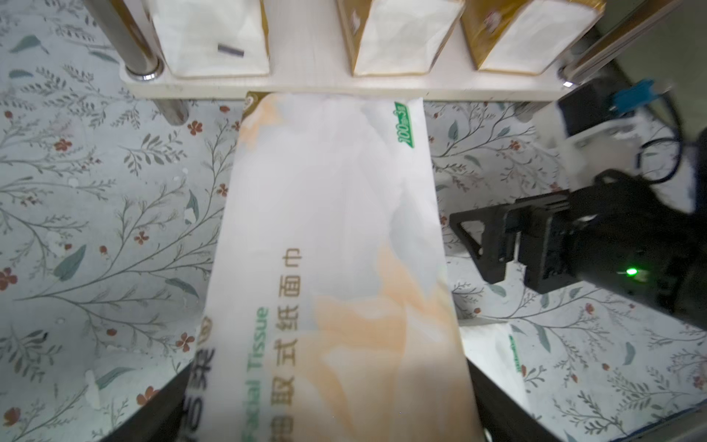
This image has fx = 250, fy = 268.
### please estimate depth for the spot at (134, 166)
(A) 25 centimetres (B) 48 centimetres
(A)

### Which sits further from the lens, the spot at (116, 210) or the spot at (606, 300)?
(A) the spot at (606, 300) (B) the spot at (116, 210)
(A)

### Guess how far the spot at (122, 297) is from the lens.
(A) 90 centimetres (B) 22 centimetres (C) 45 centimetres
(B)

### How far away from the viewer does the spot at (324, 83) sit?
(A) 24 centimetres (B) 49 centimetres
(A)

### For the spot at (207, 264) and the spot at (172, 48), which is farther from the camera?
(A) the spot at (172, 48) (B) the spot at (207, 264)
(B)

### For the log: distance between the spot at (134, 166) and the spot at (207, 264)?
(A) 41 centimetres (B) 75 centimetres (C) 13 centimetres (D) 23 centimetres
(C)

### Could you tell me how far apart the spot at (606, 300) and the spot at (122, 297) really are?
(A) 52 centimetres (B) 28 centimetres (C) 95 centimetres
(A)

